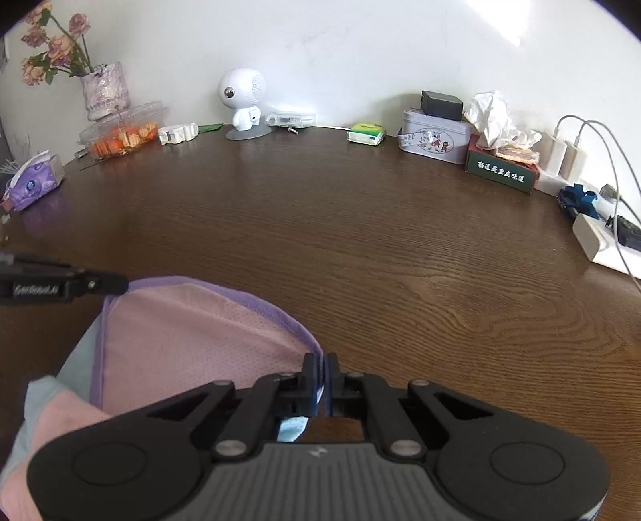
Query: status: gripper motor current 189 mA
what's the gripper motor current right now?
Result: 189 mA
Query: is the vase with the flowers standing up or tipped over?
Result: standing upright
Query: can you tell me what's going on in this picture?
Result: a black gripper is over a dark wooden table with a pastel cloth near it and a row of small household things along a white wall.
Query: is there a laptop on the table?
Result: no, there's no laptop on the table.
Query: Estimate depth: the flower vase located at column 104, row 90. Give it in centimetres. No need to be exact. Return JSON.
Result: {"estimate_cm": 50}
